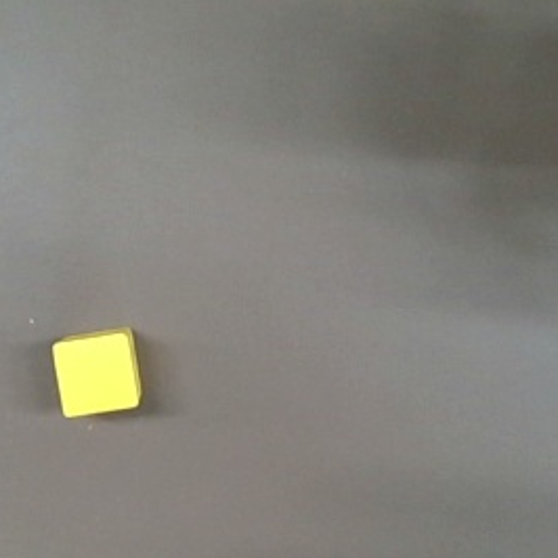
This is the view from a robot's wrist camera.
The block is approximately 2.2 inches in width.
